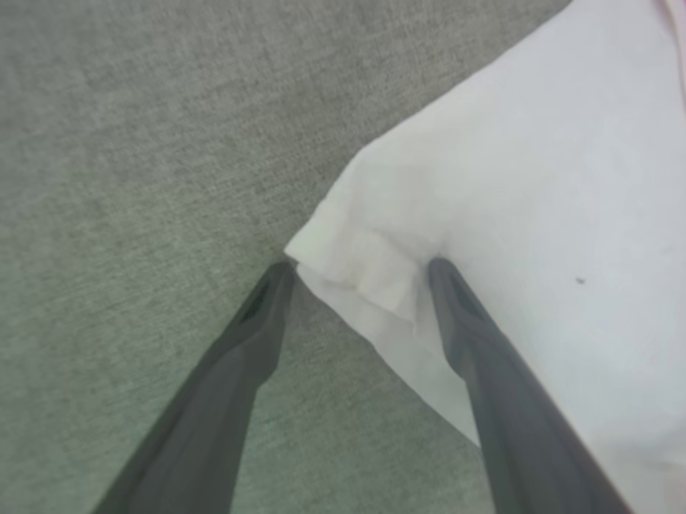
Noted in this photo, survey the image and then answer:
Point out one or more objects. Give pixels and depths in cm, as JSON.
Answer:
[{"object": "white sleeve", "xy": [530, 213], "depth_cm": 9.2}]

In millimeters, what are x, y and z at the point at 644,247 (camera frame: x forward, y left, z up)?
(93, -90, 3)

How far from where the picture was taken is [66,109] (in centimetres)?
8.9

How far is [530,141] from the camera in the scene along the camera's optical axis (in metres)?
0.088

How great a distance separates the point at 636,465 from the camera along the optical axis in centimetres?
10.8

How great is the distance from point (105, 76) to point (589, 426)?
0.559 ft

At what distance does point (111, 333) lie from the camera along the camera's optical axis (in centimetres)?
9.6

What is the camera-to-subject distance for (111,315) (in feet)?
0.312

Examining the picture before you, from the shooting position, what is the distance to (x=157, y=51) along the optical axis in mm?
87

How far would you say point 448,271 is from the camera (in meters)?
0.090

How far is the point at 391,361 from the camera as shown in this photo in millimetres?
97

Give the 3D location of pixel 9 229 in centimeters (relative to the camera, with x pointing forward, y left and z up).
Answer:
(9.3, 8.5, 0.7)

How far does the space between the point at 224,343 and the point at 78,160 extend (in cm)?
6.1

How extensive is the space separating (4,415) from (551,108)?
0.562 ft

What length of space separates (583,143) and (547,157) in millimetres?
11
